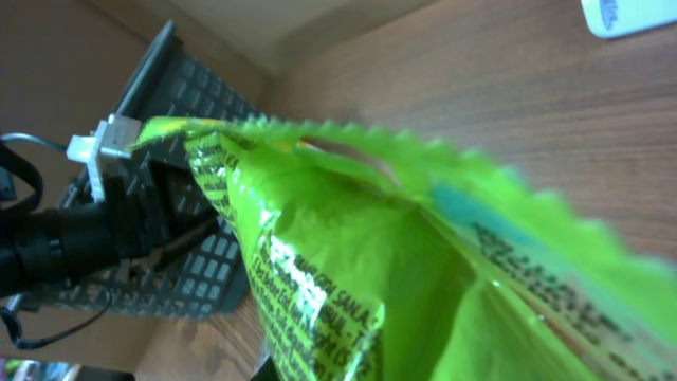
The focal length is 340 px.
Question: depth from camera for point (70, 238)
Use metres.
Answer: ~0.244 m

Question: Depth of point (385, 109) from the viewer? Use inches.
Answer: ~19.9 in

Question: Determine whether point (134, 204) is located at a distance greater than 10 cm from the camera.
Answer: yes

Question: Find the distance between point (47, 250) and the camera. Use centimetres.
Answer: ~23.7 cm

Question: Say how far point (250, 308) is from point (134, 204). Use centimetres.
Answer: ~33.6 cm

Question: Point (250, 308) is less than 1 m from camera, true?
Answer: yes

